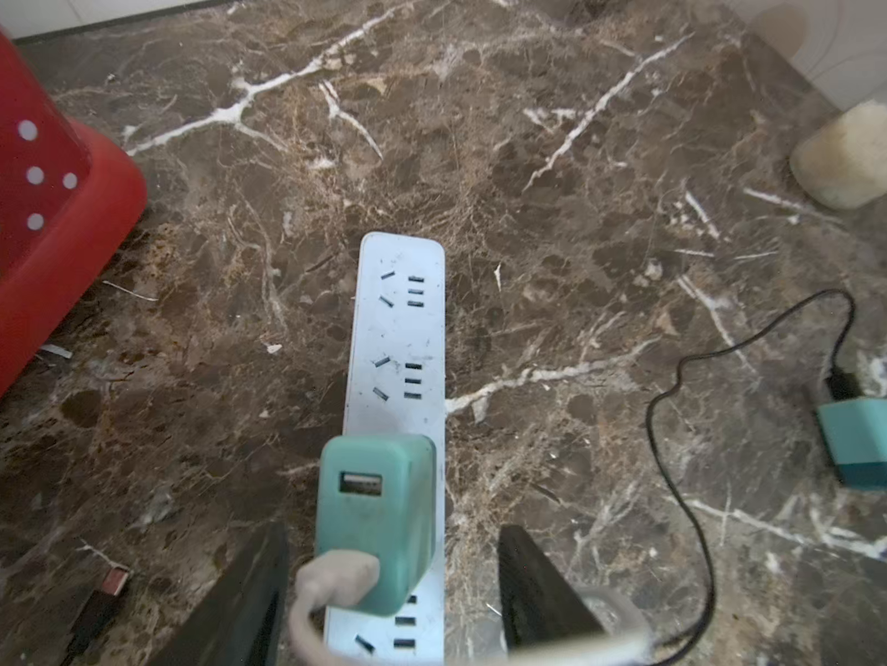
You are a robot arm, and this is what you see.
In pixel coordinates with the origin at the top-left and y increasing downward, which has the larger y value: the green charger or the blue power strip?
the green charger
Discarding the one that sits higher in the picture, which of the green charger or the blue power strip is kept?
the green charger
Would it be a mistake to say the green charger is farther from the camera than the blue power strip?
yes
